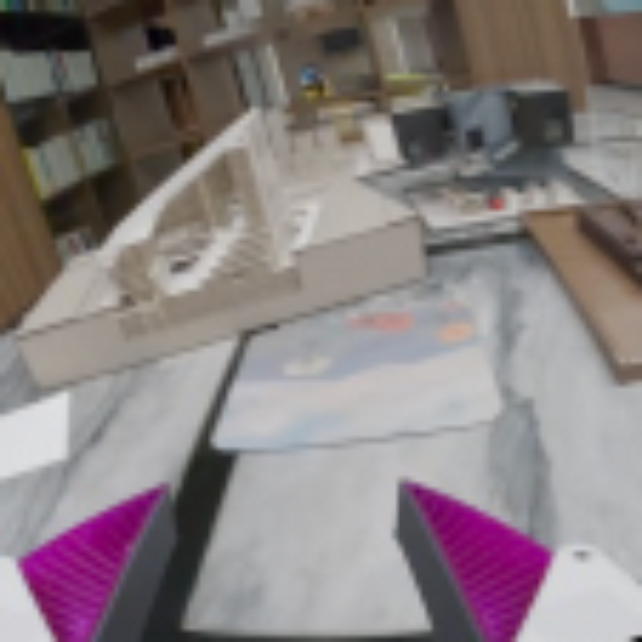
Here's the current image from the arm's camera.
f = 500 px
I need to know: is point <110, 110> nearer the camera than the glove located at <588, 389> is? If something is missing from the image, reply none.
none
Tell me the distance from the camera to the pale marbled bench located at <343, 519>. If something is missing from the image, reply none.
33.3 centimeters
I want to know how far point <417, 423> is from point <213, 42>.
273.0 centimeters
